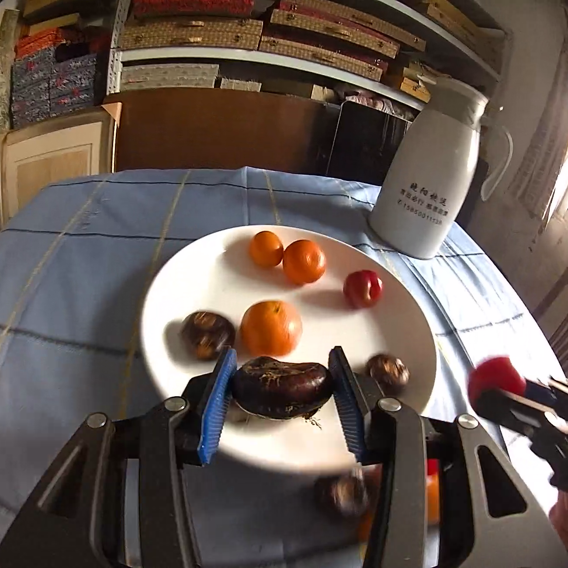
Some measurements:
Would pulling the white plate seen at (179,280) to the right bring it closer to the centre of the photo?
yes
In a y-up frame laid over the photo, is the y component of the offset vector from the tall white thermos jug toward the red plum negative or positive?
negative
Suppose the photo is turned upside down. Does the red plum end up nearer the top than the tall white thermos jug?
yes
